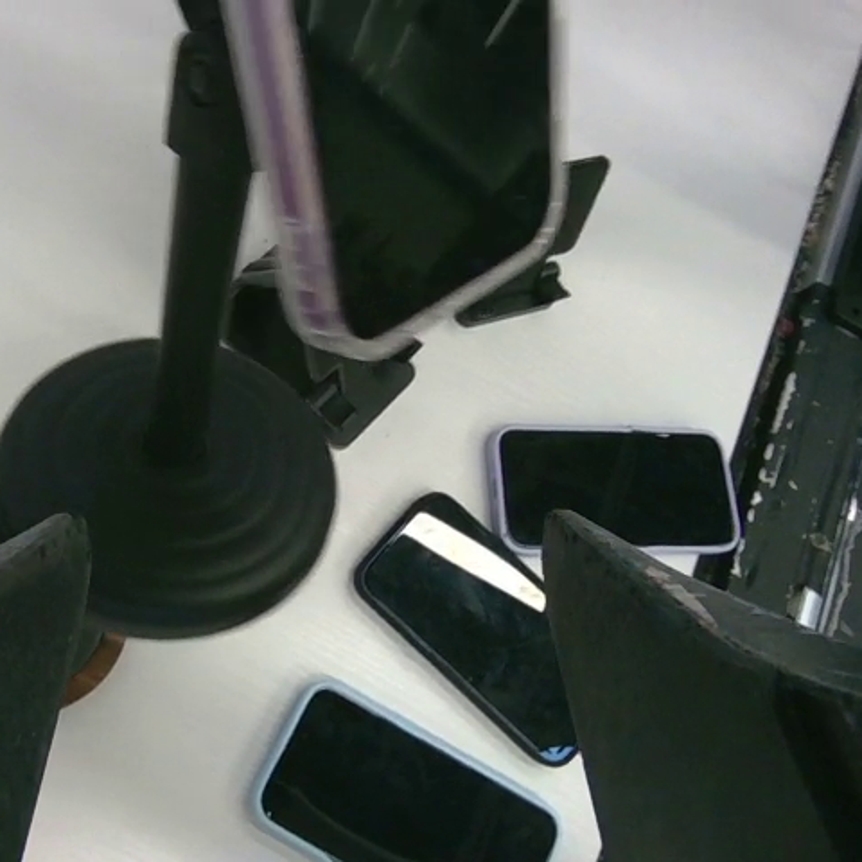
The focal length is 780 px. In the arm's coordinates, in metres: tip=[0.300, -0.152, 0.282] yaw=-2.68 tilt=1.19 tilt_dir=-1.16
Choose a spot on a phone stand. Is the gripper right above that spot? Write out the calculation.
Phone stand: pixel (160, 439)
Where the gripper would land: (279, 584)
Gap right in the picture ≈ -0.037 m
Gap up in the picture ≈ 0.041 m
Picture right, in the arm's axes = (cos(yaw), sin(yaw)) = (cos(-2.68), sin(-2.68)) = (-0.895, -0.445)
Picture up, in the arm's axes = (-sin(yaw), cos(yaw)) = (0.445, -0.895)
Move = gap right × picture right + gap up × picture up = -0.037 × (-0.895, -0.445) + 0.041 × (0.445, -0.895) = (0.051, -0.020) m
Target = tip + move = (0.300, -0.152) + (0.051, -0.020) = (0.351, -0.172) m
Length of the move = √(0.051² + (-0.020)²) = 0.055 m
Lined up (within 0.02 m)? 0.055 ≥ 0.02, so no
